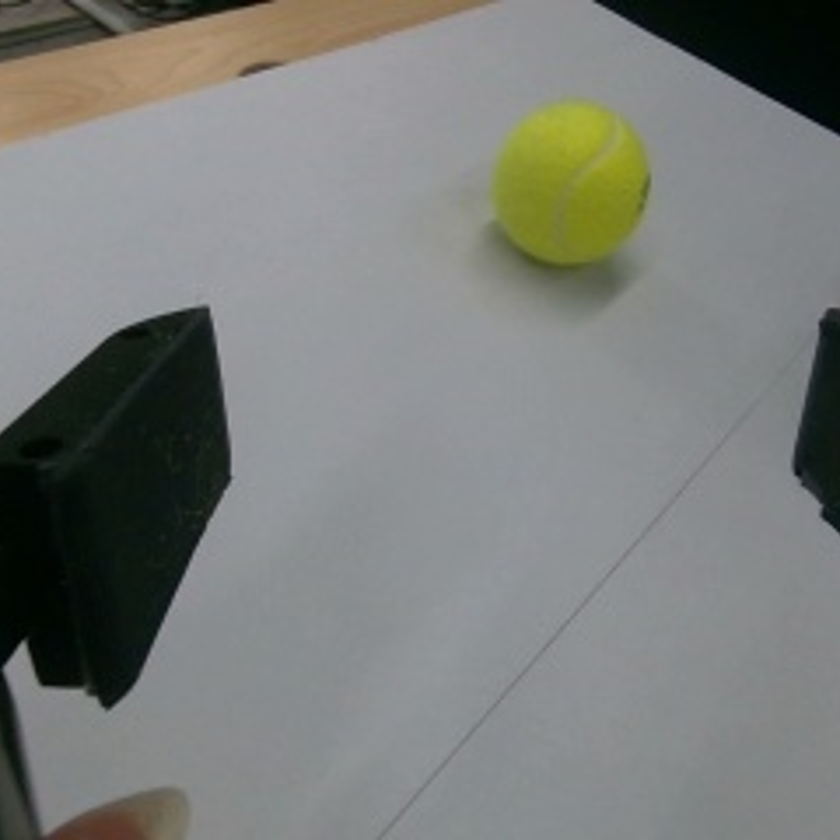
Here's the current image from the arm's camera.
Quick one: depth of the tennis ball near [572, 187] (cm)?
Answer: Roughly 29.4cm.
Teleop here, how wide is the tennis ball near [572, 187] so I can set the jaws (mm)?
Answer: Roughly 62mm.
